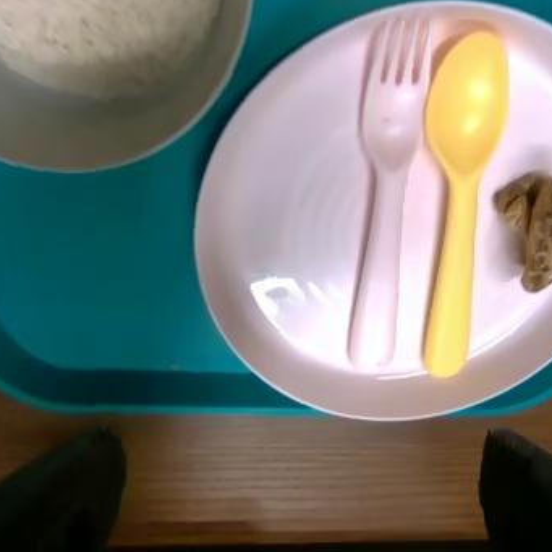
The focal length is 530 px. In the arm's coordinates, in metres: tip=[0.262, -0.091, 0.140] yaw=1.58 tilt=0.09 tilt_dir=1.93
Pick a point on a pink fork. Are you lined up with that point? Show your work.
Pink fork: pixel (384, 196)
Where the gripper would land: (275, 204)
Offset right in the image ~ 0.046 m
Offset up in the image ~ 0.003 m
Image right, in the arm's axes = (cos(yaw), sin(yaw)) = (cos(1.58), sin(1.58)) = (-0.009, 1.000)
Image up, in the arm's axes = (-sin(yaw), cos(yaw)) = (-1.000, -0.009)
Move = offset right * image right + offset up * image up = 0.046 * (-0.009, 1.000) + 0.003 * (-1.000, -0.009) = (-0.003, 0.046) m
New position = tip + move = (0.262, -0.091) + (-0.003, 0.046) = (0.259, -0.045) m
Distance to move = sqrt((-0.003)**2 + 0.046**2) = 0.046 m
Lined up (within 0.02 m)? 0.046 >= 0.02, so no
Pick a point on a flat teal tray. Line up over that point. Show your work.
Flat teal tray: pixel (60, 293)
Where the gripper would land: (275, 204)
Offset right in the image ~ -0.098 m
Offset up in the image ~ -0.043 m
Image right, in the arm's axes = (cos(yaw), sin(yaw)) = (cos(1.58), sin(1.58)) = (-0.009, 1.000)
Image up, in the arm's axes = (-sin(yaw), cos(yaw)) = (-1.000, -0.009)
Move = offset right * image right + offset up * image up = -0.098 * (-0.009, 1.000) + (-0.043) * (-1.000, -0.009) = (0.044, -0.098) m
New position = tip + move = (0.262, -0.091) + (0.044, -0.098) = (0.306, -0.189) m
Distance to move = sqrt(0.044**2 + (-0.098)**2) = 0.107 m
Lined up to begin with (within 0.02 m)? 0.107 >= 0.02, so no
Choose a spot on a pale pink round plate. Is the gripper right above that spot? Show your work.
Pale pink round plate: pixel (303, 245)
Where the gripper would land: (275, 204)
Offset right in the image ~ 0.012 m
Offset up in the image ~ -0.020 m
Image right, in the arm's axes = (cos(yaw), sin(yaw)) = (cos(1.58), sin(1.58)) = (-0.009, 1.000)
Image up, in the arm's axes = (-sin(yaw), cos(yaw)) = (-1.000, -0.009)
Move = offset right * image right + offset up * image up = 0.012 * (-0.009, 1.000) + (-0.020) * (-1.000, -0.009) = (0.020, 0.012) m
New position = tip + move = (0.262, -0.091) + (0.020, 0.012) = (0.282, -0.079) m
Distance to move = sqrt(0.020**2 + 0.012**2) = 0.023 m
Lined up (within 0.02 m)? 0.023 >= 0.02, so no
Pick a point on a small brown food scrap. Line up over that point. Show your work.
Small brown food scrap: pixel (539, 229)
Where the gripper would land: (275, 204)
Offset right in the image ~ 0.108 m
Offset up in the image ~ -0.006 m
Image right, in the arm's axes = (cos(yaw), sin(yaw)) = (cos(1.58), sin(1.58)) = (-0.009, 1.000)
Image up, in the arm's axes = (-sin(yaw), cos(yaw)) = (-1.000, -0.009)
Move = offset right * image right + offset up * image up = 0.108 * (-0.009, 1.000) + (-0.006) * (-1.000, -0.009) = (0.005, 0.108) m
New position = tip + move = (0.262, -0.091) + (0.005, 0.108) = (0.267, 0.017) m
Distance to move = sqrt(0.005**2 + 0.108**2) = 0.108 m
Lined up to begin with (within 0.02 m)? 0.108 >= 0.02, so no
